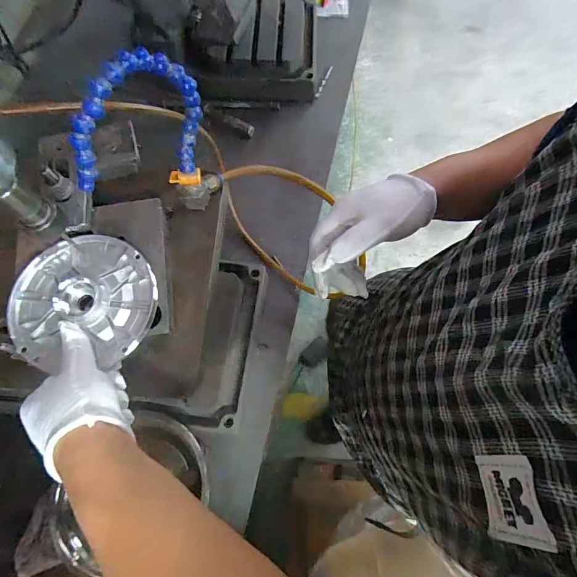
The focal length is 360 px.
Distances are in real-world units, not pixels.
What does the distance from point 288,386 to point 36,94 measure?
1.140m

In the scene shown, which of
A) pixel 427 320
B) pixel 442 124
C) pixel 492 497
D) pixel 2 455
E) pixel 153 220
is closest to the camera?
pixel 492 497

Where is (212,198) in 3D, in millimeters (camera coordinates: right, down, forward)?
(-88, -105, 425)

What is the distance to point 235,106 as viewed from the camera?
856 mm

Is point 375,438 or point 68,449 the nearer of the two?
point 68,449

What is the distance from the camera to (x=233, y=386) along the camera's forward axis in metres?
0.626

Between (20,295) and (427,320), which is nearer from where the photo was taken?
(427,320)

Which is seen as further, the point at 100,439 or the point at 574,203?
the point at 100,439

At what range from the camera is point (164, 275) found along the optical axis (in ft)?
1.231

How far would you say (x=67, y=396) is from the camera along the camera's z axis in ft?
0.894

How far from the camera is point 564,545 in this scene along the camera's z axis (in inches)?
6.77

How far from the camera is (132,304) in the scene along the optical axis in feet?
1.171

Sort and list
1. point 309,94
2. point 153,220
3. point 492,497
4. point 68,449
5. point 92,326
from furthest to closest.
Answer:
1. point 309,94
2. point 153,220
3. point 92,326
4. point 68,449
5. point 492,497

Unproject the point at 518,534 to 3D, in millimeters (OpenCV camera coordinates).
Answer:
(122, 131, 194)

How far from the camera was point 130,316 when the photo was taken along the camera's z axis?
1.158 feet

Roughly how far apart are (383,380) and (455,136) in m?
1.721

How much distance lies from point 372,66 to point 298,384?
4.983ft

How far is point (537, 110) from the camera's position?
173.0 cm

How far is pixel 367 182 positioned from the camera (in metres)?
1.578

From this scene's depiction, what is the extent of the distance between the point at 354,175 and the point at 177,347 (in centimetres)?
138.5

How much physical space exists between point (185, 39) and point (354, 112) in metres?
1.042

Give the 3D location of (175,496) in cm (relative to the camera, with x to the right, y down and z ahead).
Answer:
(-7.9, 14.6, 25.6)

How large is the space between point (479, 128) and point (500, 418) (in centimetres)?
188.5
